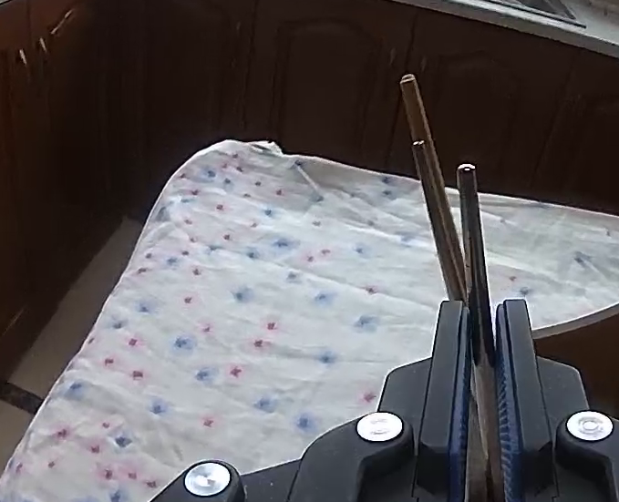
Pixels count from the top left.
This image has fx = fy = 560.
> What's the extra depth of the spot at pixel column 391, row 159 beyond the spot at pixel column 33, row 105?
(A) 0.28 meters
(B) 0.52 meters
A
> Camera-to-spot at pixel column 553, row 26 range?
(A) 0.98 meters
(B) 0.46 meters
(C) 0.21 meters
(D) 2.10 meters
A
> Which is further off, the spot at pixel column 613, row 464 or the spot at pixel column 264, row 186?
(A) the spot at pixel column 264, row 186
(B) the spot at pixel column 613, row 464
A
